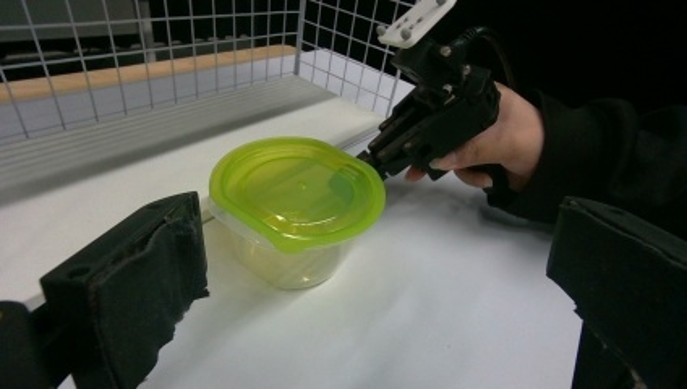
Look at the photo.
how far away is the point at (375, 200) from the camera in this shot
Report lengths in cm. 22.0 cm
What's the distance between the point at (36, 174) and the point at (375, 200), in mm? 239 mm
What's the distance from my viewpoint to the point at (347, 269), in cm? 25.1 cm
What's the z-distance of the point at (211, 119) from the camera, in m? 0.350 m
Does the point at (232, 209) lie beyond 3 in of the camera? Yep
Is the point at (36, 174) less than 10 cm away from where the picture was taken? Nope
